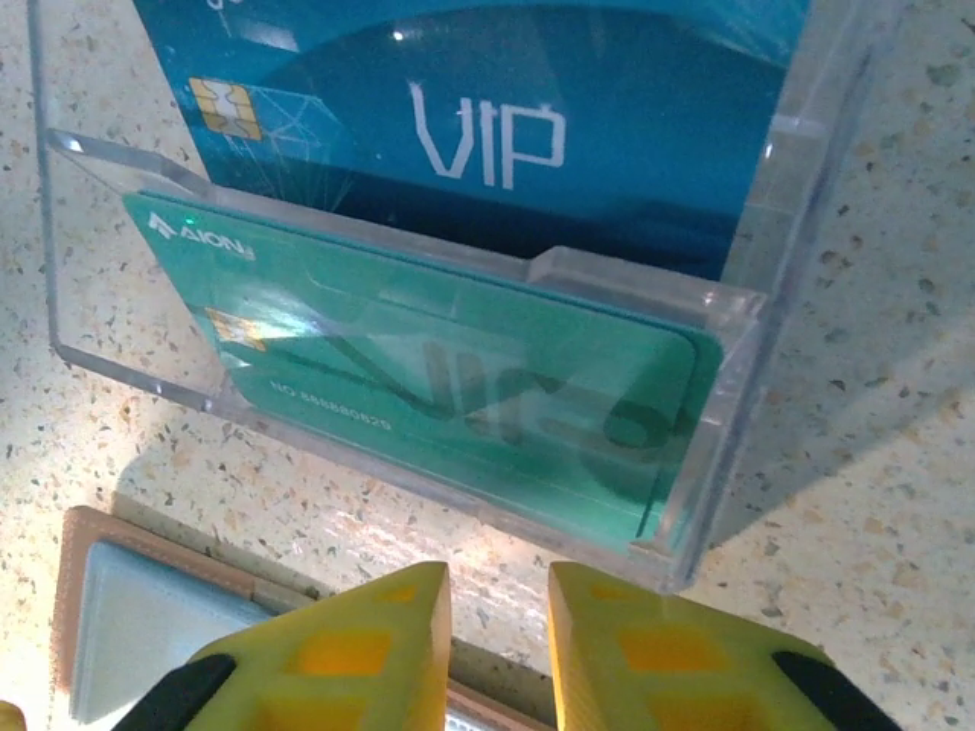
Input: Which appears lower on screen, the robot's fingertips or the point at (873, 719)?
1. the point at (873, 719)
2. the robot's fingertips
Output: 1
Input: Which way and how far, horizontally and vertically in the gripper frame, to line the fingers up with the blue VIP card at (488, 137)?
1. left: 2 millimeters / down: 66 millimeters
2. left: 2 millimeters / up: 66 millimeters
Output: 2
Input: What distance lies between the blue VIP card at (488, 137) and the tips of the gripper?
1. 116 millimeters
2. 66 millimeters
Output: 2
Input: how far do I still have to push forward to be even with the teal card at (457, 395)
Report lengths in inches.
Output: 0.4 inches
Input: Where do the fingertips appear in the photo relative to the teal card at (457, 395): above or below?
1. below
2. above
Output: 1
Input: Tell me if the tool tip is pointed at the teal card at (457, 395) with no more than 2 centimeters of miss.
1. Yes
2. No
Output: 2
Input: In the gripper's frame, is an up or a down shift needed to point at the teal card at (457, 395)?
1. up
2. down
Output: 1
